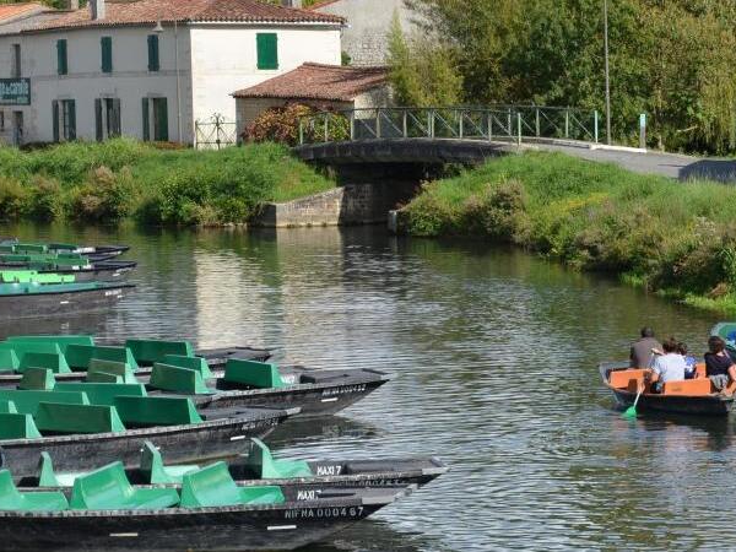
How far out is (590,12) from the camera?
68763mm

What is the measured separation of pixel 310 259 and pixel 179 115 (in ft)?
84.7

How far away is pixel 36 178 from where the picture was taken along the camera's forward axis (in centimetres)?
7551

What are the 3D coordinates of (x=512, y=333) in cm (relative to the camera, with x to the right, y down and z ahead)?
(305, 121, 3762)

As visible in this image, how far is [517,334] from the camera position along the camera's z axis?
37.4 metres

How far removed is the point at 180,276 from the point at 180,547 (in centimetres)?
3055

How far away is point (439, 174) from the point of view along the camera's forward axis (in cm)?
6816

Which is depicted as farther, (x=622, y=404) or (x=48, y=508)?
(x=622, y=404)

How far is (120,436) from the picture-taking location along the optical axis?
23.5m

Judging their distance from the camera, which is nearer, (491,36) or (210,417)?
(210,417)

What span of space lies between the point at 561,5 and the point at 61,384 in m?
47.1

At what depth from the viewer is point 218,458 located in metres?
24.6

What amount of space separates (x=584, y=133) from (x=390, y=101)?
31.7ft

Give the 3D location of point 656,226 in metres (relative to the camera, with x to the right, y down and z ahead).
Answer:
(7.48, -1.29, 46.00)

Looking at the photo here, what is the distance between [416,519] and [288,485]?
7.17 feet

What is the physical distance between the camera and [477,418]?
28.3 m

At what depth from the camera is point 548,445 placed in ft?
85.8

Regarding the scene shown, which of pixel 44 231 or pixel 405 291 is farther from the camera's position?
pixel 44 231

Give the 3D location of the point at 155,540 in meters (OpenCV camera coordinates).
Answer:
(-2.39, 2.97, 20.05)

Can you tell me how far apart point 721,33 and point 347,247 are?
18897mm

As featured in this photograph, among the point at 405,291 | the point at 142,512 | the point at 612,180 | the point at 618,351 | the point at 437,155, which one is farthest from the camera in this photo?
the point at 437,155

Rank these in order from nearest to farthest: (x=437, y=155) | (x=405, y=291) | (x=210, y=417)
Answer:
(x=210, y=417) → (x=405, y=291) → (x=437, y=155)

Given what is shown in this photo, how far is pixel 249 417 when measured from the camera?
24.8 m
